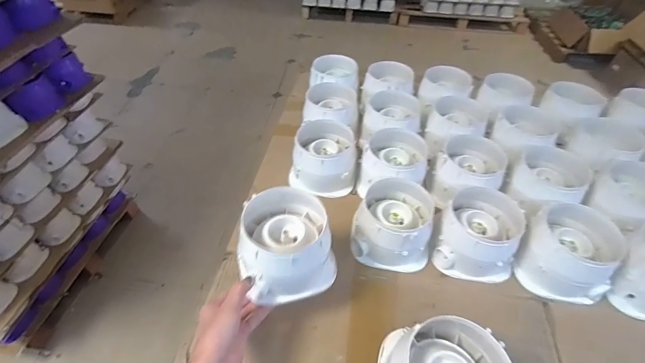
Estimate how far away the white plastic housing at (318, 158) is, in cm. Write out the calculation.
Edges: (323, 119), (323, 197)
True size ~ 15.9 cm
Size in the image = 197 - 119 = 78 px
Focal length ~ 340 px
Depth = focal length * true size / size in the image = 340 * 15.9 / 78 = 69.3 cm
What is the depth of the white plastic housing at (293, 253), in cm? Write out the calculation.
Edges: (284, 186), (284, 303)
True size ~ 16.7 cm
Size in the image = 303 - 186 = 117 px
Depth = focal length * true size / size in the image = 340 * 16.7 / 117 = 48.5 cm
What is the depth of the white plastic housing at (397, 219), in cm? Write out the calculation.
Edges: (393, 177), (393, 271)
True size ~ 16.0 cm
Size in the image = 271 - 177 = 94 px
Depth = focal length * true size / size in the image = 340 * 16.0 / 94 = 57.9 cm
